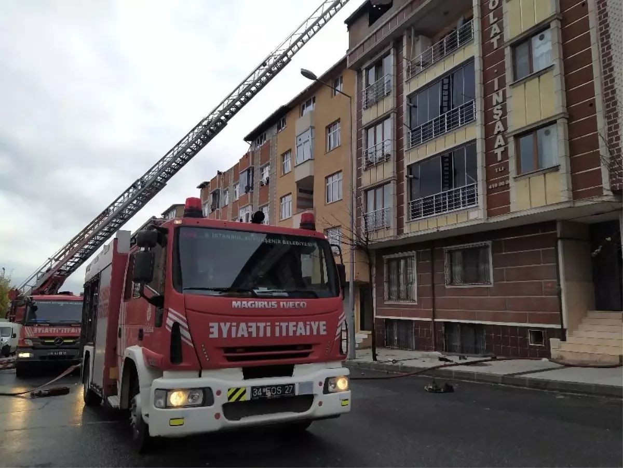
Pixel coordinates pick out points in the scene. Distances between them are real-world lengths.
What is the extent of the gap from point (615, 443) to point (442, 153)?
529 inches

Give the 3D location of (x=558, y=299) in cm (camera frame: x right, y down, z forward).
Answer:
(707, 188, 1404)

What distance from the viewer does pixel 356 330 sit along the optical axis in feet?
76.4

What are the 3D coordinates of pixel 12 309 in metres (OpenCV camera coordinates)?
(-14.80, 3.71, 24.25)

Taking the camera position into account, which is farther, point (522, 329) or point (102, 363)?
point (522, 329)

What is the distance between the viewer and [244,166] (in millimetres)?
36938

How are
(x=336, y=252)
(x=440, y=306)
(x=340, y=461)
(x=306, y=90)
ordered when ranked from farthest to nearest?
(x=306, y=90), (x=440, y=306), (x=336, y=252), (x=340, y=461)

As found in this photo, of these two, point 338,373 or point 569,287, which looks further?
point 569,287

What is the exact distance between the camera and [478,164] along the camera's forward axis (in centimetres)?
1602

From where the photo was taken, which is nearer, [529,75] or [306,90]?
[529,75]

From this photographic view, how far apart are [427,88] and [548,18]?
18.1 feet

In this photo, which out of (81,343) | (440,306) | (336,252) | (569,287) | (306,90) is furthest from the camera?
(306,90)

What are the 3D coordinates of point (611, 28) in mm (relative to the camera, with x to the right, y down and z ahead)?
(7801, -5320, 12734)

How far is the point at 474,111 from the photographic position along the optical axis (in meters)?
16.6

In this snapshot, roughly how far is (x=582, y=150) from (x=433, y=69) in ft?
24.5

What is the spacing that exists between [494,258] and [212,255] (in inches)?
514

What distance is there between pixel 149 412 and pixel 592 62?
13870 mm

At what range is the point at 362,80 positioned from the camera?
23.2m

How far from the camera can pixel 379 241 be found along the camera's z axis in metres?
20.2

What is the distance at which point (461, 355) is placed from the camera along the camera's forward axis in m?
15.5

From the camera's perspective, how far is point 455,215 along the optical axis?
16.7 metres

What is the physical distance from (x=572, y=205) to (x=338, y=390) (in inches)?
412

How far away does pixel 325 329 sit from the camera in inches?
212
